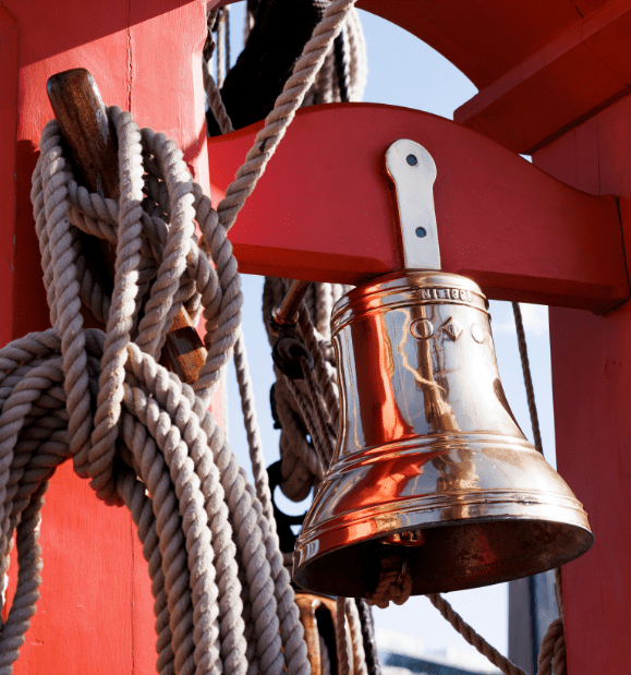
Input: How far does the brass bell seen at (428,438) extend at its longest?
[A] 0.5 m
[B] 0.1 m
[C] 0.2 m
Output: [A]
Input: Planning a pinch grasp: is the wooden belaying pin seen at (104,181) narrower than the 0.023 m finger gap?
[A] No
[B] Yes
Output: [A]
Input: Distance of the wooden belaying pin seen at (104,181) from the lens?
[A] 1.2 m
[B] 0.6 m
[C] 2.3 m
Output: [A]
